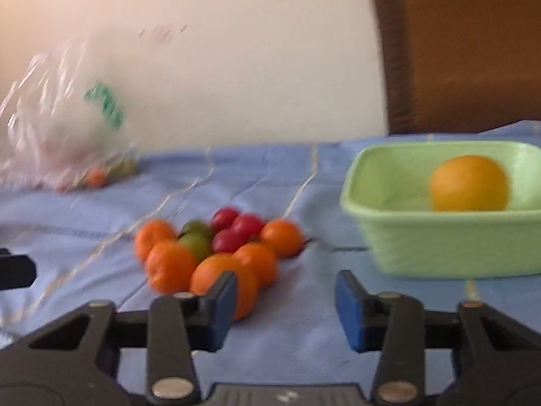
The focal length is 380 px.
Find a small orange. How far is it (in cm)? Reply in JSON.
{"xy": [283, 235], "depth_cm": 27.7}
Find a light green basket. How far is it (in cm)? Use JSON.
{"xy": [410, 240], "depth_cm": 20.9}
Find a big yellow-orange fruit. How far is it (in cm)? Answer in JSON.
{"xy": [465, 182], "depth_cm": 24.1}
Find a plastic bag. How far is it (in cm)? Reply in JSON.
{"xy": [59, 132], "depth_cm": 51.6}
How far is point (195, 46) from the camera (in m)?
0.526
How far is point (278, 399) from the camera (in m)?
0.055
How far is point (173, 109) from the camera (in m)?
0.574
